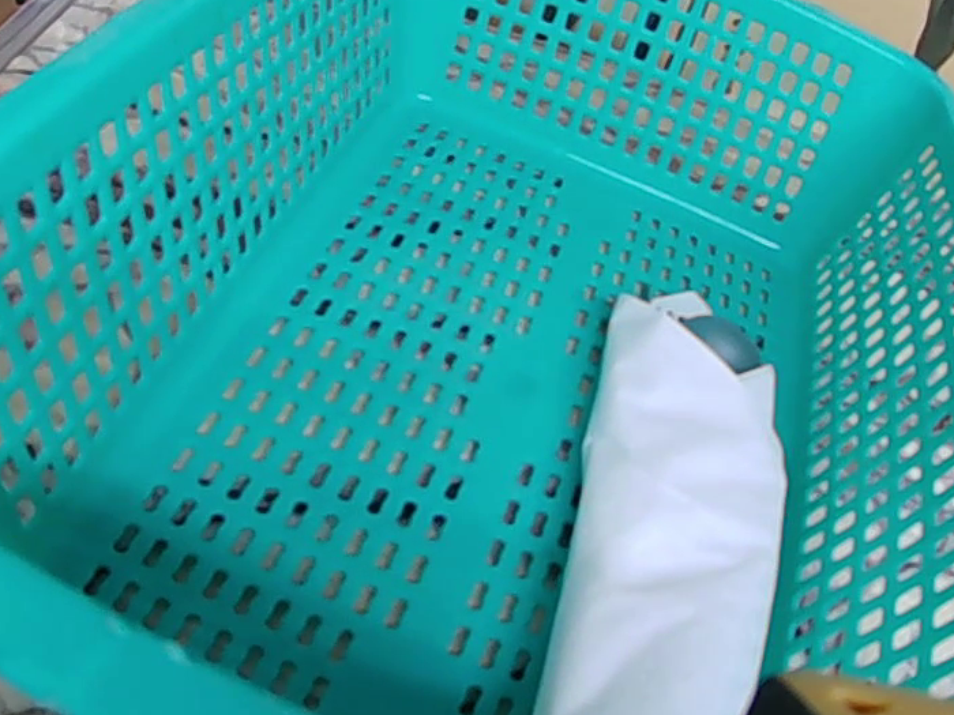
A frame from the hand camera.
in-hand camera vertical offset from the gripper's centerline to the green basket at x=175, y=164 ... Up 4 mm.
the paper napkin at x=672, y=574 depth from viewpoint ... 218 mm.
measured fingertip distance to the utensils at x=725, y=347 ... 246 mm.
the green basket at x=175, y=164 offset left or right of the fingertips ... Left 36 mm.
the green basket at x=175, y=164 distance from viewpoint ... 238 mm.
required lateral move for the paper napkin at x=672, y=574 ... Right.
